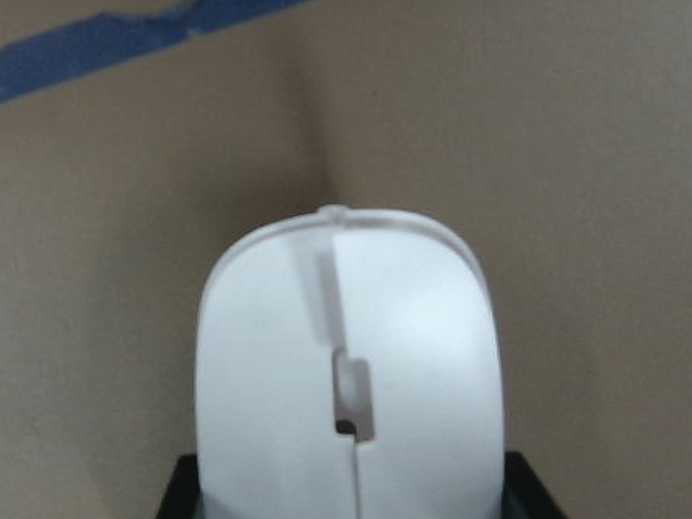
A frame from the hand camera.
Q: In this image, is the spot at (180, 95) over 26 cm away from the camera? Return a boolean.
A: false
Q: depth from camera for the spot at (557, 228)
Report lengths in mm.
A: 163 mm
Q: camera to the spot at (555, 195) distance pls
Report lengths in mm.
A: 160 mm
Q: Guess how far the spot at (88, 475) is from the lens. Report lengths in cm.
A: 17.0 cm
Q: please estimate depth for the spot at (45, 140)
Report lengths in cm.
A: 14.1 cm
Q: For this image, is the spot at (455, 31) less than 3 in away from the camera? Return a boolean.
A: false
